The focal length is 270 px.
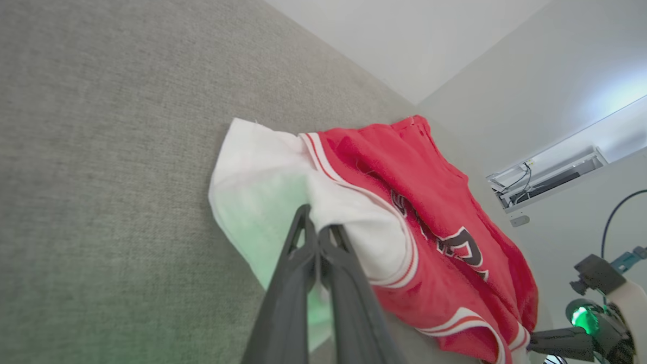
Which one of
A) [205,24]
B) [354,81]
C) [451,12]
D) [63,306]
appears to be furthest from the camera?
[451,12]

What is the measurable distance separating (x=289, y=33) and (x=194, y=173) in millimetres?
212

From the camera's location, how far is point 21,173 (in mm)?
96

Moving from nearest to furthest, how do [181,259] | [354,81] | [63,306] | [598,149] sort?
[63,306], [181,259], [354,81], [598,149]

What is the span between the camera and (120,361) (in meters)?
0.097

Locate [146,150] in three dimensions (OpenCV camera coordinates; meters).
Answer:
(-0.087, -0.015, 0.128)

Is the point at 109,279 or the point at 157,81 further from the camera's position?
the point at 157,81

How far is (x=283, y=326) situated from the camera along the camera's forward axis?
0.060 meters

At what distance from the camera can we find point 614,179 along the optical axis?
3.968 feet

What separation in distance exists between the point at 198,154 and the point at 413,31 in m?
0.589

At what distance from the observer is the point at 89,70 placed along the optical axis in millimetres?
127

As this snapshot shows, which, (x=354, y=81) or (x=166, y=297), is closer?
(x=166, y=297)

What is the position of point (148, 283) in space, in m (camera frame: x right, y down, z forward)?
(-0.073, 0.042, 0.110)

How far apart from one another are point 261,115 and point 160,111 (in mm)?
64

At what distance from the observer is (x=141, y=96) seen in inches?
5.44

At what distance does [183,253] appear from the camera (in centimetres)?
12.2

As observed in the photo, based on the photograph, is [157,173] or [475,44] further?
[475,44]

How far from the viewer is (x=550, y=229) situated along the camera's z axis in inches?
51.51

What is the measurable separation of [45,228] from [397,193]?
0.712ft

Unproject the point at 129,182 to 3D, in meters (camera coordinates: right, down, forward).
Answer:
(-0.088, 0.000, 0.118)

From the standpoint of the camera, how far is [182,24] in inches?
7.21

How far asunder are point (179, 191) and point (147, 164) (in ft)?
0.064

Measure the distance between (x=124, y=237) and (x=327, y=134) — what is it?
0.474 feet
